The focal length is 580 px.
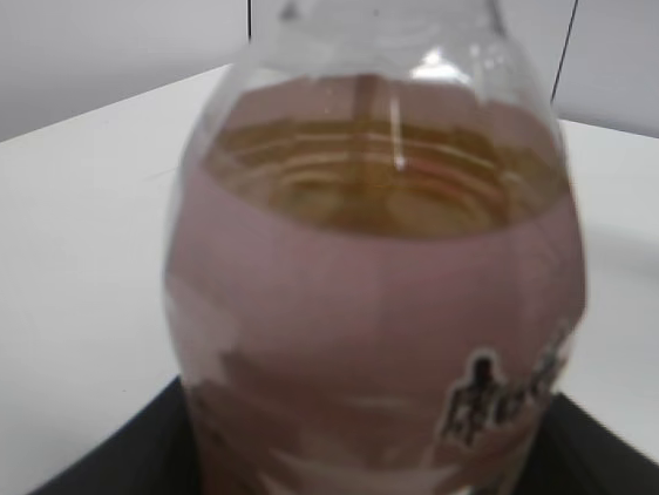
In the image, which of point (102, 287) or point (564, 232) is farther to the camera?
point (564, 232)

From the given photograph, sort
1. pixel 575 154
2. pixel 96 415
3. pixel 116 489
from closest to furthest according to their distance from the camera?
pixel 116 489, pixel 96 415, pixel 575 154

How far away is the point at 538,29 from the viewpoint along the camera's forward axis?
22.27 inches

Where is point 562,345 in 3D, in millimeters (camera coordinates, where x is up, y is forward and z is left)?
(-51, 302, -121)

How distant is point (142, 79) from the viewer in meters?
0.65

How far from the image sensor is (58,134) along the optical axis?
499mm

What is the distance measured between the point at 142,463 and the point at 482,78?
1.822 feet

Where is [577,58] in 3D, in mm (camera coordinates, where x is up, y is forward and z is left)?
(188, 563, -246)

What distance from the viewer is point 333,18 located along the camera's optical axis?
1.878ft

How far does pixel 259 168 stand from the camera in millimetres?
341

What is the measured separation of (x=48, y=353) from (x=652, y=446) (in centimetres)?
27.4

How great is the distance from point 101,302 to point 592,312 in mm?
272

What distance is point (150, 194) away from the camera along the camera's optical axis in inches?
16.60

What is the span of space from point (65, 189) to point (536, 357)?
13.12 inches

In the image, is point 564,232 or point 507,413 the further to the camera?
point 564,232

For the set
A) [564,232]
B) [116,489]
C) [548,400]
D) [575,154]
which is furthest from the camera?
[575,154]

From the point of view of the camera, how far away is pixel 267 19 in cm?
66.5

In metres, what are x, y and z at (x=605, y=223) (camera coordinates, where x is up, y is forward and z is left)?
(0.018, 0.416, -0.200)

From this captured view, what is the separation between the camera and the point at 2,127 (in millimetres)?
542

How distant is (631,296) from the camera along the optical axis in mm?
343

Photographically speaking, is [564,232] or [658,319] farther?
[564,232]

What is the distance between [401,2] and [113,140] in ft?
1.02

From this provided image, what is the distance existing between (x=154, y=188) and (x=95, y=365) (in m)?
0.18
